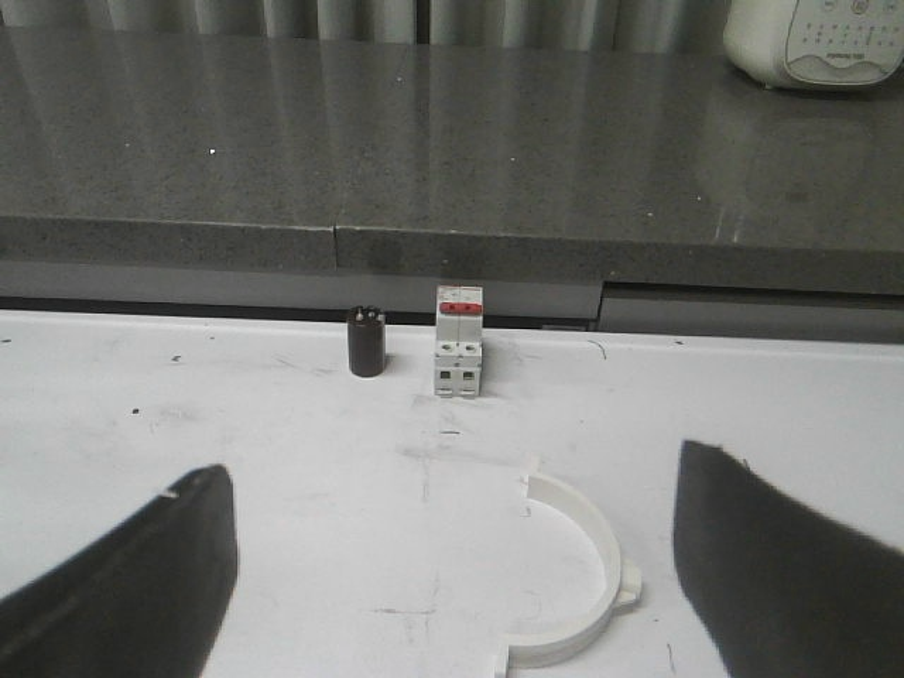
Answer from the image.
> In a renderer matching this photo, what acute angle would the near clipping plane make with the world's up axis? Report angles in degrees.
36
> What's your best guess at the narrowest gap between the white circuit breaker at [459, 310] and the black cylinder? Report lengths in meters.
0.041
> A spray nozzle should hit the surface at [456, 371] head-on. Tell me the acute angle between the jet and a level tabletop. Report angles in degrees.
2
